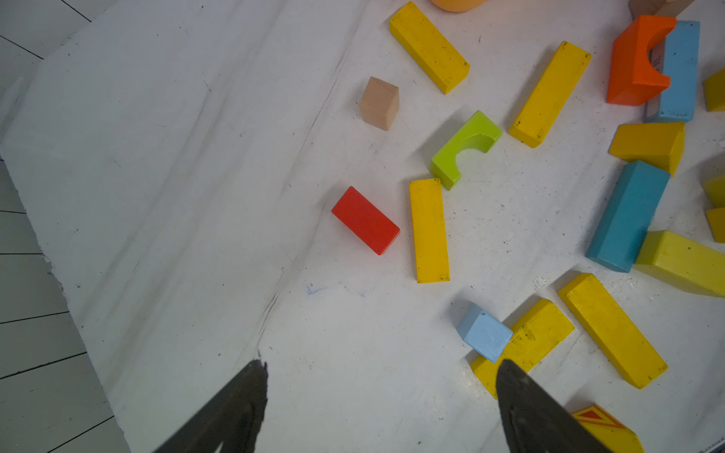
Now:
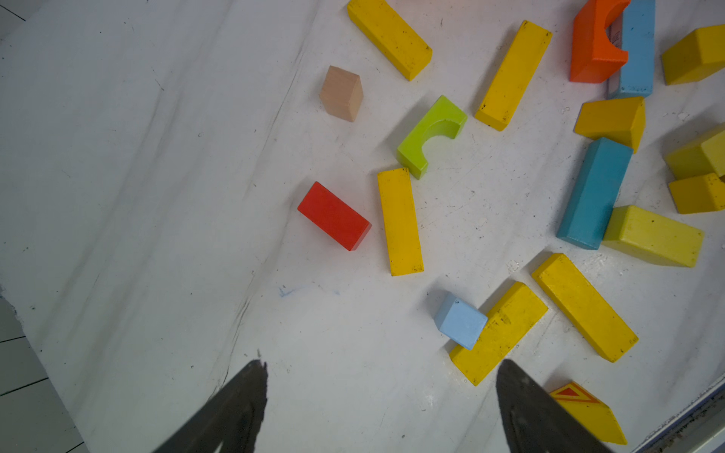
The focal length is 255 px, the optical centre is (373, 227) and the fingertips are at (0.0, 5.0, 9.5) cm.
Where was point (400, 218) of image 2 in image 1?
[430, 226]
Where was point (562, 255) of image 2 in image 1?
[591, 275]
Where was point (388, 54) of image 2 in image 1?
[426, 67]
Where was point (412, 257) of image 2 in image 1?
[439, 266]
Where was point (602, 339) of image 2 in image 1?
[629, 364]
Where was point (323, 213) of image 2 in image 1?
[355, 216]
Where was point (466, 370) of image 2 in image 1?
[487, 382]
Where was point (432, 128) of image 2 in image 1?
[466, 141]
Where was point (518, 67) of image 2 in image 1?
[555, 86]
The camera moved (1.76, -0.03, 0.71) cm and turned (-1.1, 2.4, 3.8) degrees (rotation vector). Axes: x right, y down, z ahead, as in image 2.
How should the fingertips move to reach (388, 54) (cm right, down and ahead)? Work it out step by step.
In image 1: (426, 67)
Lens distortion: small
With the camera's turn undone = (426, 67) rotated by (1.1, -2.4, -3.8) degrees = (405, 58)
Shift in x = 405 - 388 = 17 px
Pixels from centre = 405 - 373 = 32 px
Depth = (focal length * move right - pixels from centre * move ahead) / shift = (255 * 1.76 - 32 * 0.71) / 17 = (448.8 - 22.72) / 17 = 426.08 / 17 = 25.1 cm
Right of the camera: about 1.4 cm
Down from the camera: about -16.0 cm
From the fingertips = (right, down, depth) - fingertips = (1.4, -16.0, 25.1) - (0.0, 5.0, 9.5) = (1.4, -21.0, 15.6) cm
Between the fingers? no
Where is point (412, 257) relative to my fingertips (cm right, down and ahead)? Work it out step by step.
In image 1: (439, 266)
Lens distortion: small
With the camera's turn undone = (439, 266) rotated by (1.1, -2.4, -3.8) degrees = (430, 257)
Shift in x = 430 - 412 = 18 px
Pixels from centre = 430 - 373 = 57 px
Depth = (focal length * move right - pixels from centre * move ahead) / shift = (255 * 1.76 - 57 * 0.71) / 18 = (448.8 - 40.47) / 18 = 408.33 / 18 = 22.7 cm
Right of the camera: about 3.4 cm
Down from the camera: about 2.5 cm
From the fingertips = (right, down, depth) - fingertips = (3.4, 2.5, 22.7) - (0.0, 5.0, 9.5) = (3.4, -2.5, 13.2) cm
Between the fingers? no
